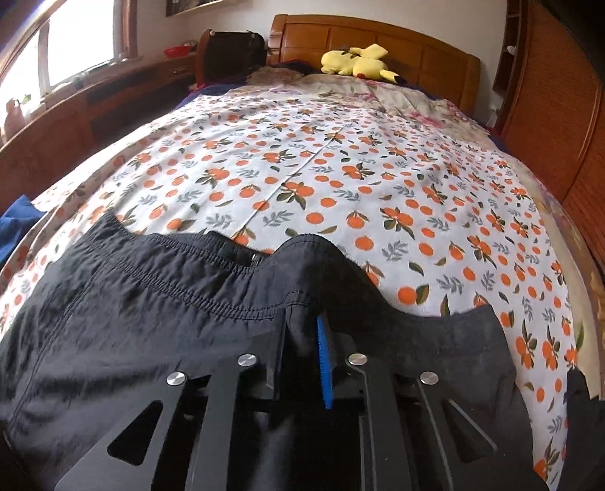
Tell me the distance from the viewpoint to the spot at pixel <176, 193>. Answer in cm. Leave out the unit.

30

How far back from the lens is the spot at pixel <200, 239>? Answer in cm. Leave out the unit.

20

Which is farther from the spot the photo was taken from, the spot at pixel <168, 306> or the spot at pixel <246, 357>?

spot at pixel <168, 306>

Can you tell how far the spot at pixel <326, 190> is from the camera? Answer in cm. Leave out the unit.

32

